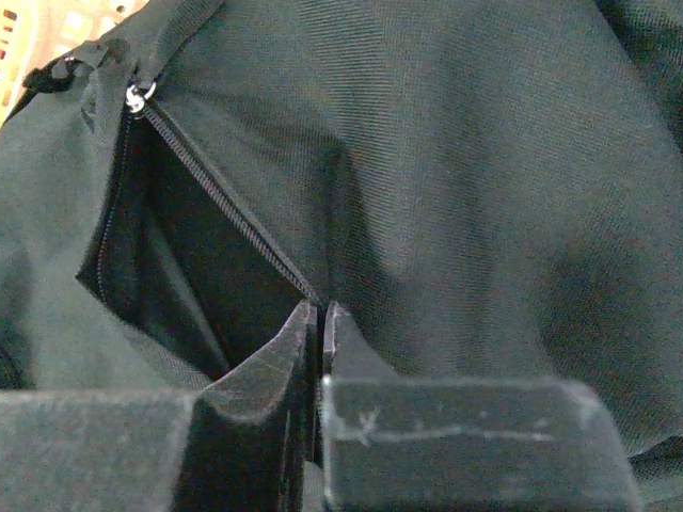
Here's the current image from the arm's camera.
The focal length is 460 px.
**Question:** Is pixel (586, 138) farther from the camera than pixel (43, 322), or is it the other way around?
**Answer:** pixel (43, 322)

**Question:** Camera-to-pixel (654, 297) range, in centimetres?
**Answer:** 15

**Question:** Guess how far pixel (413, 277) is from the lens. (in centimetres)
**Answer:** 17

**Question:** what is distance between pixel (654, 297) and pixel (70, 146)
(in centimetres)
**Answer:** 26

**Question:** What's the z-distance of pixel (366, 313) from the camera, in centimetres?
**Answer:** 18

